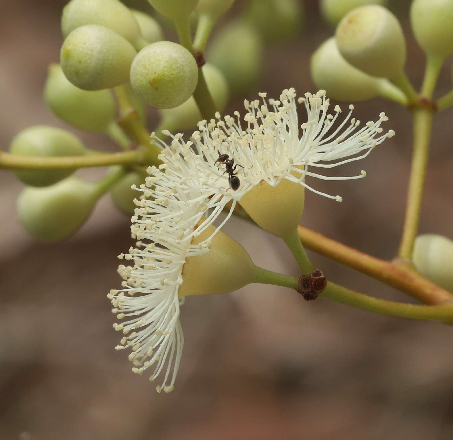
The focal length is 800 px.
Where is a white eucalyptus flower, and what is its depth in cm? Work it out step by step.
Position in the image: (270, 155)
Edge pixels: (174, 177), (392, 130)
Apparent size = sqrt((392 - 174)^2 + (177 - 130)^2) = 223 px
True size: about 2.1 cm
Distance = focal length * true size / apparent size = 800 * 2.1 / 223 = 7.5 cm
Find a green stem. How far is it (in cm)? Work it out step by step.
Position in the image: (416, 180)
Edge pixels: (406, 258), (425, 108)
Apparent size = sqrt((425 - 406)^2 + (258 - 108)^2) = 151 px
True size: about 1.7 cm
Distance = focal length * true size / apparent size = 800 * 1.7 / 151 = 9.0 cm
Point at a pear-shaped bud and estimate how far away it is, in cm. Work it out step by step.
Position in the image: (347, 77)
Edge pixels: (311, 59), (402, 101)
Apparent size = sqrt((402 - 311)^2 + (101 - 59)^2) = 100 px
True size: about 1.2 cm
Distance = focal length * true size / apparent size = 800 * 1.2 / 100 = 9.6 cm
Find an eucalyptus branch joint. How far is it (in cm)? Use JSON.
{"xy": [311, 285], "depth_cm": 7.4}
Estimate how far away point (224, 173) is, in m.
0.08
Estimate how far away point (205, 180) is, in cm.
7.6
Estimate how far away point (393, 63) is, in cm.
8.8
